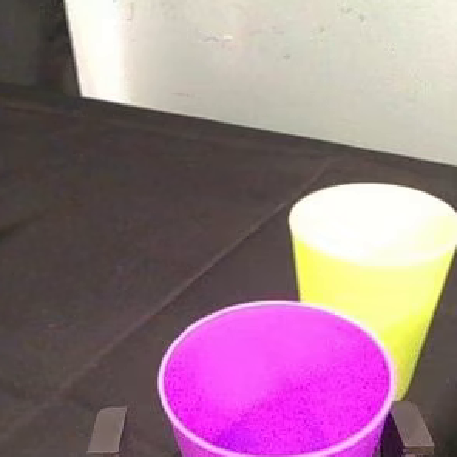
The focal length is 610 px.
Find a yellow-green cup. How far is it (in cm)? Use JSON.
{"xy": [374, 244], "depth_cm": 25.5}
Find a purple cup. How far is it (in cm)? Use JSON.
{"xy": [275, 386], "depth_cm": 20.6}
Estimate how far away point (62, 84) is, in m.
0.888
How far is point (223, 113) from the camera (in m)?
0.906
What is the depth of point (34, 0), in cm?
82.6
